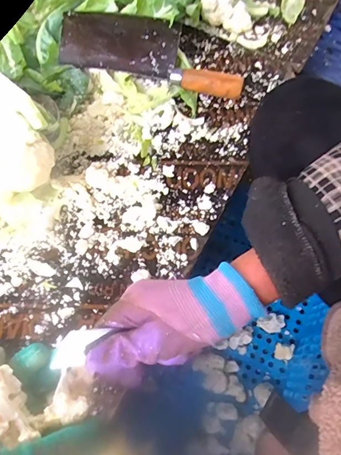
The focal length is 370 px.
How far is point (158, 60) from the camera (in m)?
0.512
